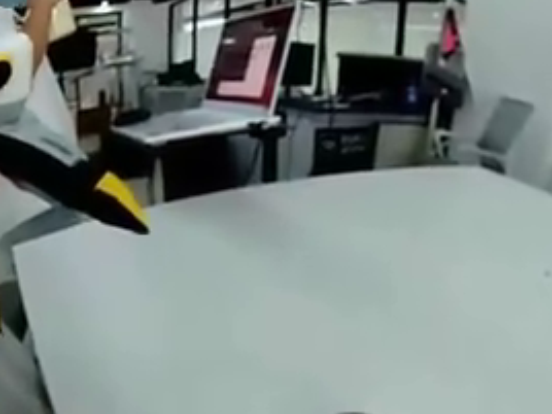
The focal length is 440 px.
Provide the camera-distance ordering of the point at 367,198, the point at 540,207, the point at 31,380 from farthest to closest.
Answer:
the point at 540,207, the point at 367,198, the point at 31,380

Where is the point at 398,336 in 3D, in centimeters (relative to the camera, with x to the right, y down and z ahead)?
(10.8, 11.2, 36.1)

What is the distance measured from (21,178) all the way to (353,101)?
7.887 feet

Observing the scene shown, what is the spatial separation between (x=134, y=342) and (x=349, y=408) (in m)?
0.184

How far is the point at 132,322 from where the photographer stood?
36.8 centimetres

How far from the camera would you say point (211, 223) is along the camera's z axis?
60.4 cm

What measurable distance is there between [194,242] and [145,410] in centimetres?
28.9

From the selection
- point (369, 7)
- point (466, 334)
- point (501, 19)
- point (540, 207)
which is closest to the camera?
point (466, 334)

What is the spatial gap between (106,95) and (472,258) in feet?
14.601

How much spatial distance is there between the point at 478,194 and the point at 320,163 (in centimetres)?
151.8

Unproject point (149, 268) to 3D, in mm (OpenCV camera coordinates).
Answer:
(-141, 64, 468)

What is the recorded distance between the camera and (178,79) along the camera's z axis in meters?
4.635

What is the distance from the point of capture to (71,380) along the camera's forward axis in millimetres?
290

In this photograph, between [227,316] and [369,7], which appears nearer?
[227,316]

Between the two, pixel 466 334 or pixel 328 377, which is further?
pixel 466 334

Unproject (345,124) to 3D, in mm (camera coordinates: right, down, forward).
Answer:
(360, -456, 2321)

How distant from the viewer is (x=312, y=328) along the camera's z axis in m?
0.366

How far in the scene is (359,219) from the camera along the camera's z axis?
2.135ft

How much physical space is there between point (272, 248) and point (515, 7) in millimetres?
2374

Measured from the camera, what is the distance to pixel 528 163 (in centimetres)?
214.3

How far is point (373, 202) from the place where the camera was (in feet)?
2.431

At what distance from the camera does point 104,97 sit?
429.0 cm

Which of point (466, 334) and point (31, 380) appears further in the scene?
point (466, 334)
